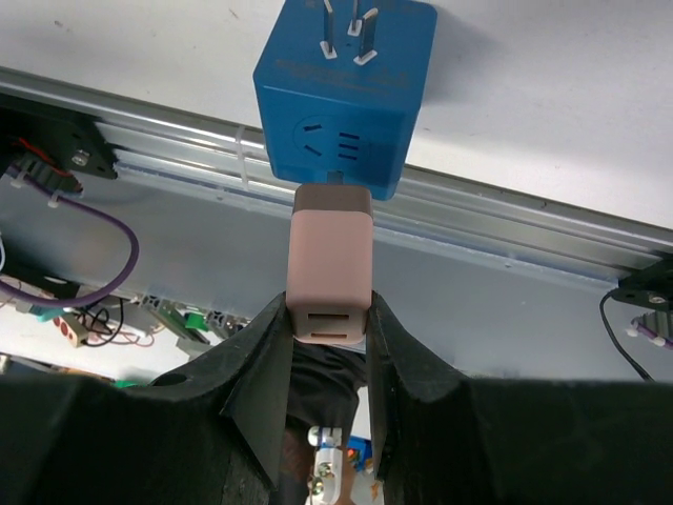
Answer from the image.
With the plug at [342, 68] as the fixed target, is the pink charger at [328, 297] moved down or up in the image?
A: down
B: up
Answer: B
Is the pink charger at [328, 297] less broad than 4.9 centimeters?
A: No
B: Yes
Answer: B
